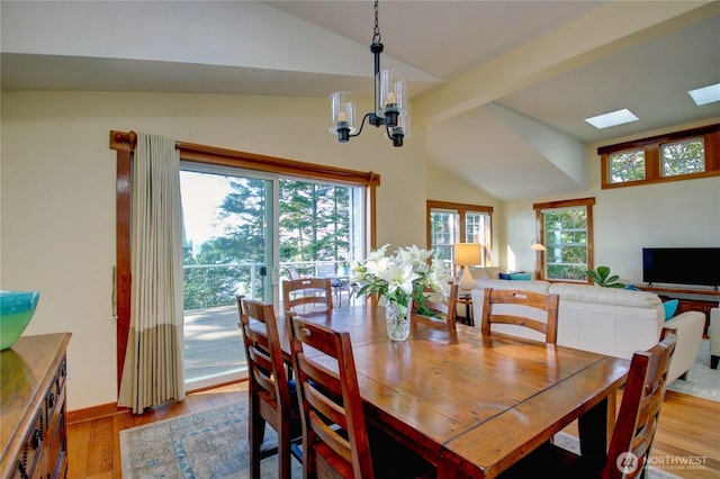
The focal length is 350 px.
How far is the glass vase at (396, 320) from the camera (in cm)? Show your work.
Endpoints: (395, 301), (394, 341)
Physical size ~ 20.8 cm
Apparent size = sqrt((395 - 394)**2 + (341 - 301)**2) = 40 px
Distance from the camera = focal length * physical size / apparent size = 350 * 20.8 / 40 = 182.0 cm
